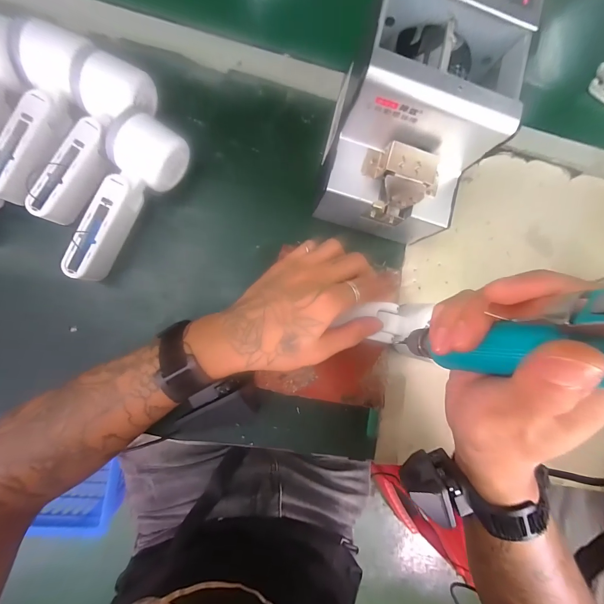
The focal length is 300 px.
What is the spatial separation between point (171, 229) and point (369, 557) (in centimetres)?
128.3

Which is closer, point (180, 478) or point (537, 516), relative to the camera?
point (537, 516)

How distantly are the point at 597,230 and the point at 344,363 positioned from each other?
1.325 feet

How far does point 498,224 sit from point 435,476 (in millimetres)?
317

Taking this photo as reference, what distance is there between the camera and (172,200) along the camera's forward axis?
31.7 centimetres

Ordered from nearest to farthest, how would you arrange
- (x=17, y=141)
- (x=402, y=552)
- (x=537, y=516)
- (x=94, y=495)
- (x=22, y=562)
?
(x=537, y=516)
(x=17, y=141)
(x=22, y=562)
(x=94, y=495)
(x=402, y=552)

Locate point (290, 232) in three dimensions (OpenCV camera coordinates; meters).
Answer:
(-0.013, -0.079, 0.339)

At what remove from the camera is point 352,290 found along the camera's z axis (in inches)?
9.56

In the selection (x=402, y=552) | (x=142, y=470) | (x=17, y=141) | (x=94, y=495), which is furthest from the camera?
(x=402, y=552)

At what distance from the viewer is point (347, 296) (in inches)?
9.49

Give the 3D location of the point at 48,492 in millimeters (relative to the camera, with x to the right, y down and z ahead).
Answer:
(-197, 148, 232)

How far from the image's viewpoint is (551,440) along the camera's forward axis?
0.497 ft

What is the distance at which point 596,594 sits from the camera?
1.306 feet

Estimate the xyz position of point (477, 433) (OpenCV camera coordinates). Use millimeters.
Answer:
(99, 74, 169)

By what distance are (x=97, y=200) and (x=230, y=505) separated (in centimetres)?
39.6

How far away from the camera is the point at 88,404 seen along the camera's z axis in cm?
23.4

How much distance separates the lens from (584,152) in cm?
40.3

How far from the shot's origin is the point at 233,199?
338mm

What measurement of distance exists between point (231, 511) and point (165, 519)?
0.302 feet

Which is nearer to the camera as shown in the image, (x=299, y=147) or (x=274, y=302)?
(x=274, y=302)

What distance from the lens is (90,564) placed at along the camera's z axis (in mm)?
542

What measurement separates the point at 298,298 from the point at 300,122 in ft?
0.774
